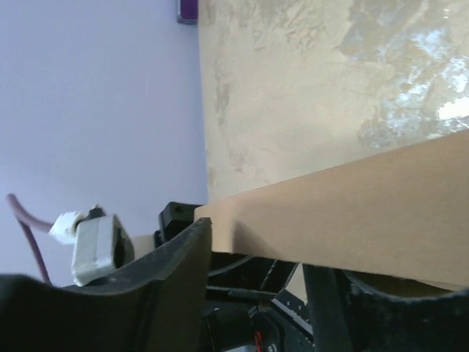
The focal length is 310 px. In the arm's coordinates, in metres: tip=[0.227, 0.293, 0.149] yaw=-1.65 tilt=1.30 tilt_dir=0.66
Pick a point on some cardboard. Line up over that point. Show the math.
Cardboard: at (410, 212)
Where the gripper would land: (254, 224)
Offset right in the image ~ 0.087 m
Offset up in the image ~ 0.019 m
Image right, in the arm's axes = (cos(yaw), sin(yaw)) = (cos(-1.65), sin(-1.65)) = (-0.079, -0.997)
Image up, in the arm's axes = (-sin(yaw), cos(yaw)) = (0.997, -0.079)
Move = offset right * image right + offset up * image up = 0.087 * (-0.079, -0.997) + 0.019 * (0.997, -0.079) = (0.012, -0.088) m
New position = tip + move = (0.227, 0.293) + (0.012, -0.088) = (0.239, 0.205) m
Length of the move = sqrt(0.012**2 + (-0.088)**2) = 0.089 m
Lined up already (within 0.02 m)? 0.089 >= 0.02, so no
